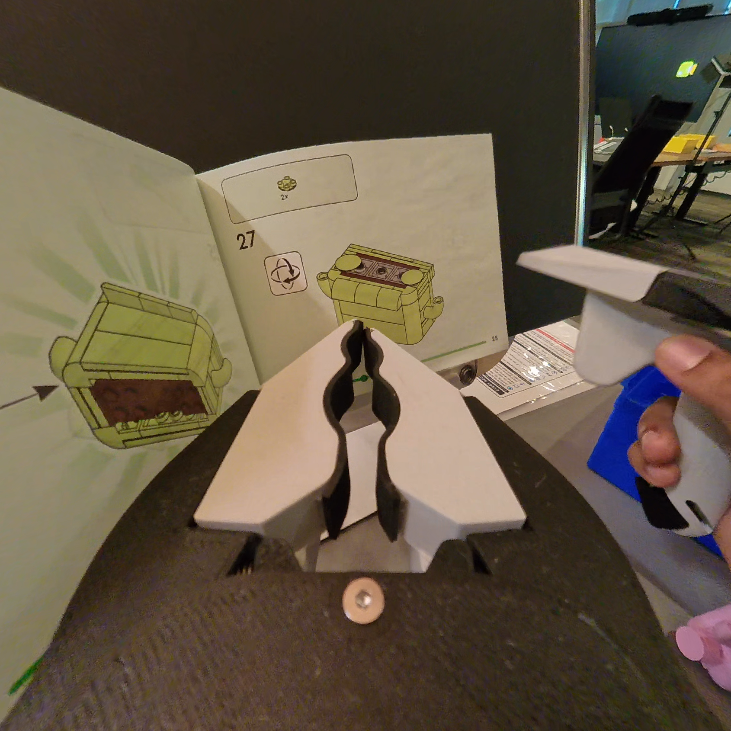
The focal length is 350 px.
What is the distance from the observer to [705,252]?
305.3 centimetres

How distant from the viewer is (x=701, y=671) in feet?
0.694

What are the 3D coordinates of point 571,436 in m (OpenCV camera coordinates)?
(0.214, 0.074, 0.360)

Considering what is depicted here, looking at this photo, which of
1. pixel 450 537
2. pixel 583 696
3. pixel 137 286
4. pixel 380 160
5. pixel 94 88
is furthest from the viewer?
pixel 380 160

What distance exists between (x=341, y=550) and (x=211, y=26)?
0.976ft

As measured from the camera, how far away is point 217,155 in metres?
0.137

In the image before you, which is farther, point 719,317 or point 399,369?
point 719,317

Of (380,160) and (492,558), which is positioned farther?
(380,160)

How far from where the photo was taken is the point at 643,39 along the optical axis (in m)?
4.061

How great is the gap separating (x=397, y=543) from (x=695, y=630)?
0.593ft

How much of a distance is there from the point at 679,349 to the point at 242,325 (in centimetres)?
17.9

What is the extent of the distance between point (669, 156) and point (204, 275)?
403.9 cm

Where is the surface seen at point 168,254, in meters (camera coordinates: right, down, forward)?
(-0.064, -0.037, 0.114)

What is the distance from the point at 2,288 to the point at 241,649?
7.0cm

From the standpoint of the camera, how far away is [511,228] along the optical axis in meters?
0.217

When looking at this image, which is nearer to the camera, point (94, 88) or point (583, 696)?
point (583, 696)

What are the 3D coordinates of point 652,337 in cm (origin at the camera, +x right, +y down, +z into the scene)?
(12.8, -1.3, 15.4)

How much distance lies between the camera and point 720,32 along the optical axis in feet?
12.073

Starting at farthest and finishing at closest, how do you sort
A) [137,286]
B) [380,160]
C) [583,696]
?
[380,160]
[137,286]
[583,696]

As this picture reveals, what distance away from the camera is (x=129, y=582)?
0.056 metres

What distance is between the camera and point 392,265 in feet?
0.574

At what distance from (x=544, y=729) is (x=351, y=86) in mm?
206

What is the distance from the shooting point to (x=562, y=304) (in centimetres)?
25.5
